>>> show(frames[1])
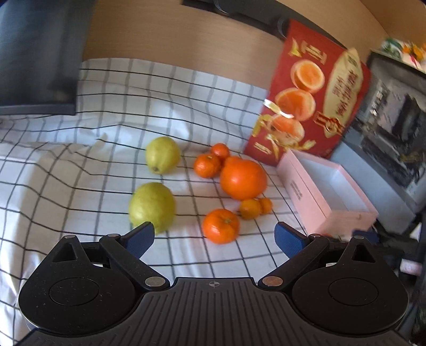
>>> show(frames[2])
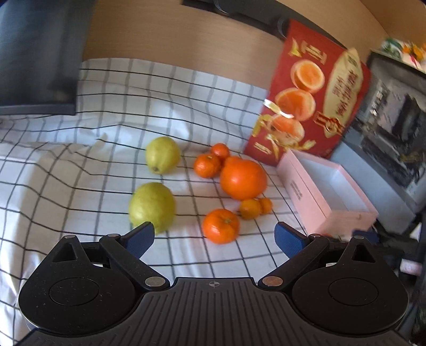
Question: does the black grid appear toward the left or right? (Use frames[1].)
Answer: Left

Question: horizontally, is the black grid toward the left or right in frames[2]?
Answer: Left

